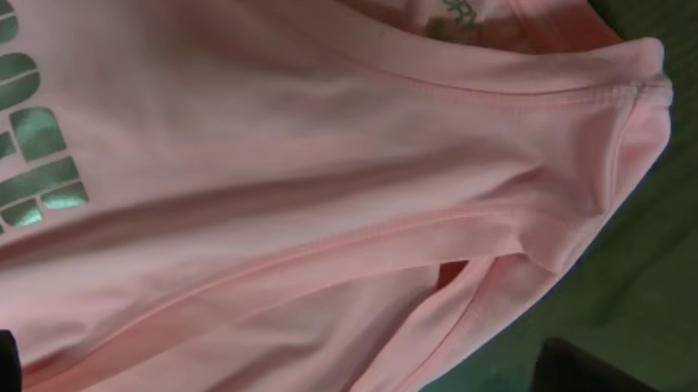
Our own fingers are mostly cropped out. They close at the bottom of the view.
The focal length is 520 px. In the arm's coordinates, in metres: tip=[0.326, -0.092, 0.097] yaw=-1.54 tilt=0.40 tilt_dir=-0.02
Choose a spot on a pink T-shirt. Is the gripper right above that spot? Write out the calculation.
Pink T-shirt: at (145, 148)
Where the gripper would land: (270, 270)
Offset right in the image ≈ -0.049 m
Offset up in the image ≈ 0.046 m
Image right, in the arm's axes = (cos(yaw), sin(yaw)) = (cos(-1.54), sin(-1.54)) = (0.031, -1.000)
Image up, in the arm's axes = (-sin(yaw), cos(yaw)) = (1.000, 0.031)
Move = offset right * image right + offset up * image up = -0.049 * (0.031, -1.000) + 0.046 * (1.000, 0.031) = (0.044, 0.050) m
Goal = tip + move = (0.326, -0.092) + (0.044, 0.050) = (0.370, -0.042) m
Distance to move = sqrt(0.044^2 + 0.050^2) = 0.067 m
Lined up (within 0.02 m)? 0.067 >= 0.02, so no
